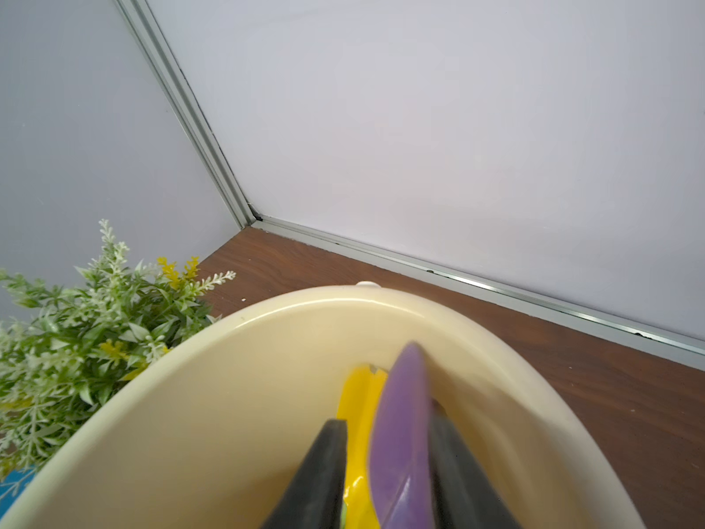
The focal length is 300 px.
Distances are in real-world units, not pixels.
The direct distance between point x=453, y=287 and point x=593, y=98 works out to two hundred forty millimetres.
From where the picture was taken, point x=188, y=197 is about five hundred fifty-six millimetres away.
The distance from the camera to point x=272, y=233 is six hundred ten millimetres.
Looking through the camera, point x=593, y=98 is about two hundred seventeen millimetres away.
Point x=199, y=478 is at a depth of one hundred fifty-five millimetres.
